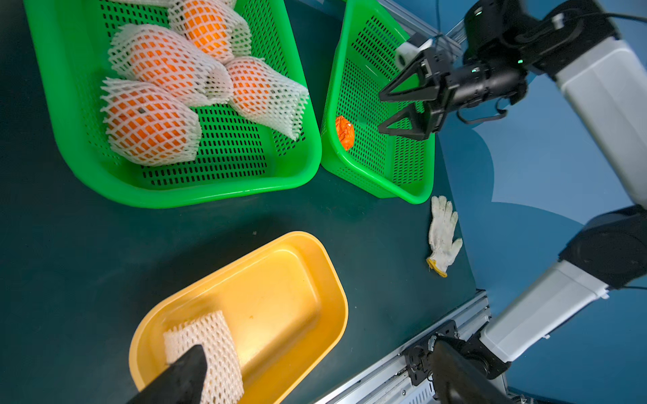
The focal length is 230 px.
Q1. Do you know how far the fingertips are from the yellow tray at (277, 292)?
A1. 26.8 cm

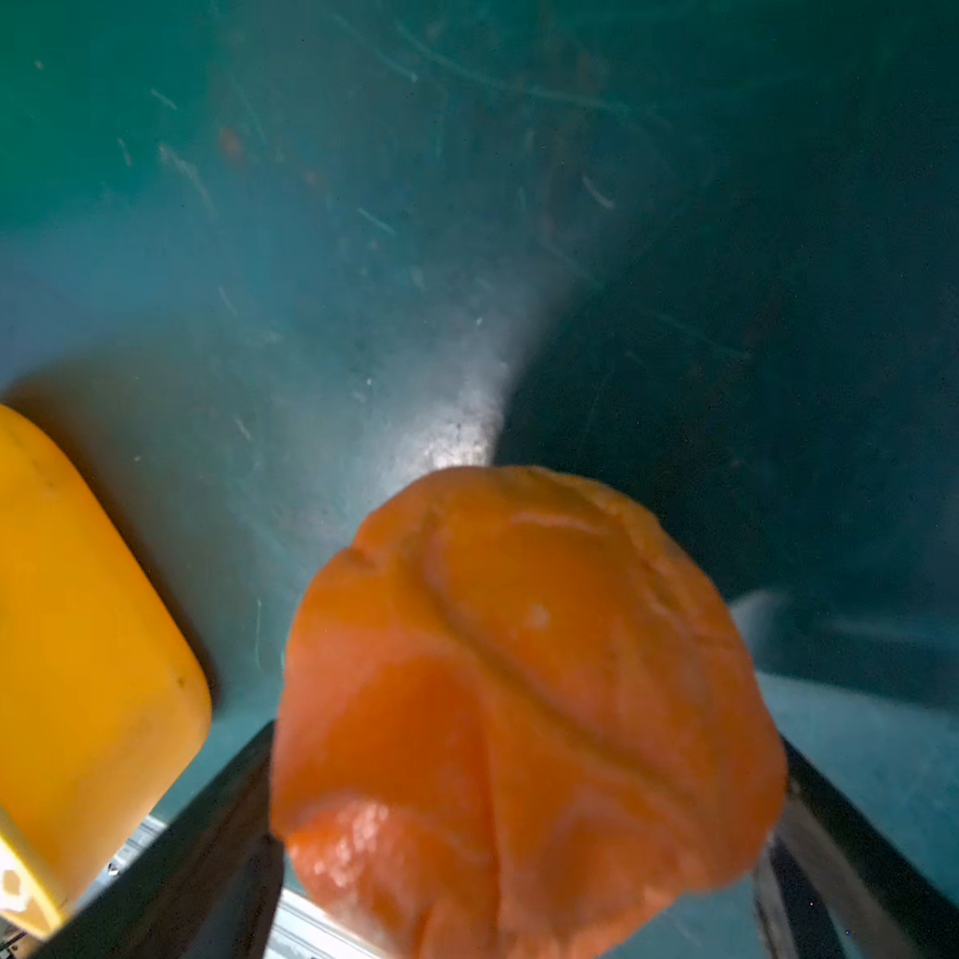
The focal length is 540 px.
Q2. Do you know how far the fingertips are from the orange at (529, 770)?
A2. 3.5 cm

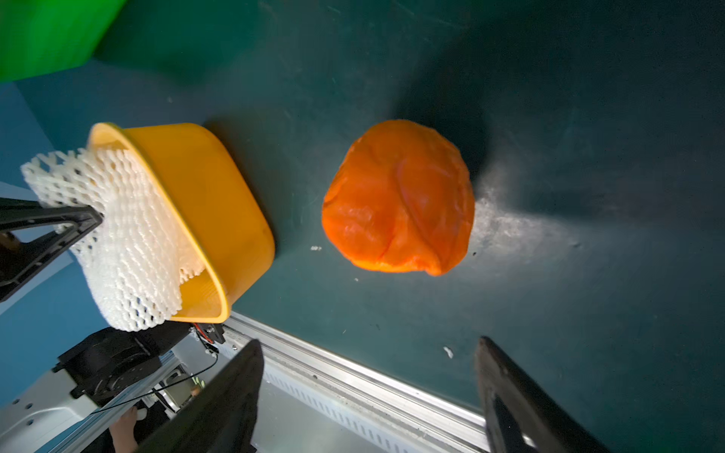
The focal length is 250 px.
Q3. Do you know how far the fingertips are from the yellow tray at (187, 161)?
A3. 17.9 cm

